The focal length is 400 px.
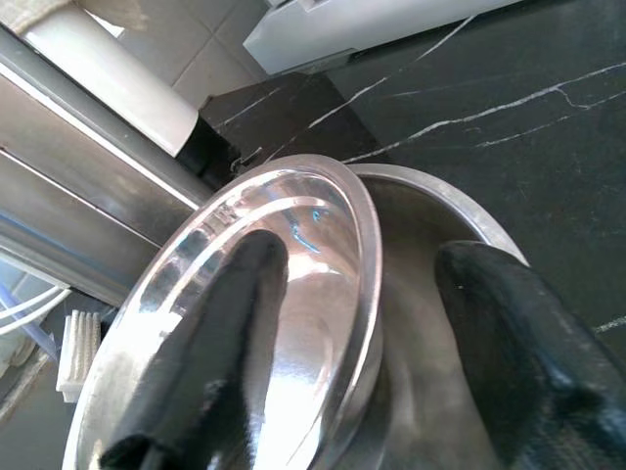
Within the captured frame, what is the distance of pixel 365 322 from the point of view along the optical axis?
0.092 metres

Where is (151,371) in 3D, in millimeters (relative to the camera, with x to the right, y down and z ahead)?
(-25, 23, 61)

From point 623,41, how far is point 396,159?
4.12 inches

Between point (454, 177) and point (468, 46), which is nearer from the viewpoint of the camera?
point (454, 177)

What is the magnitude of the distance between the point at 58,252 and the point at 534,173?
0.269 metres

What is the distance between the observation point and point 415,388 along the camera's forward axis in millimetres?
129

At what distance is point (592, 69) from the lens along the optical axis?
0.165 m

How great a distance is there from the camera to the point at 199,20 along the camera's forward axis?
0.535 m

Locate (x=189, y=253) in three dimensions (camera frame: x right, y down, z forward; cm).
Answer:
(-6.5, 1.4, 20.5)

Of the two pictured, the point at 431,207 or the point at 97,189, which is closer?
the point at 431,207

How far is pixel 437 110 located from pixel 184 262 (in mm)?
160

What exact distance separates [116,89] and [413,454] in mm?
352

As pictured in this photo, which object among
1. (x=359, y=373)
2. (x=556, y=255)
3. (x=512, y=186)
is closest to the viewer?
(x=359, y=373)

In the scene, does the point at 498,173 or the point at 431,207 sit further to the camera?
the point at 498,173

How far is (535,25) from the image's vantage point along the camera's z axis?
0.667 ft

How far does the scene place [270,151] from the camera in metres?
0.324

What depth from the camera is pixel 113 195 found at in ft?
0.817

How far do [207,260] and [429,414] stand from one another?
0.129 metres

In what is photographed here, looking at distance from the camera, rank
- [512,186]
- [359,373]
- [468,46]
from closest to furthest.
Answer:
[359,373] < [512,186] < [468,46]

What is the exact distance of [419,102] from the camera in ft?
0.758

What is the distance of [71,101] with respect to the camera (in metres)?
0.230

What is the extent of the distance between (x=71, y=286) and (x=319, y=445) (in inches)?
9.52

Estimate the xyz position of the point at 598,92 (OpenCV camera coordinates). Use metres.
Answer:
(0.114, -0.053, 0.157)
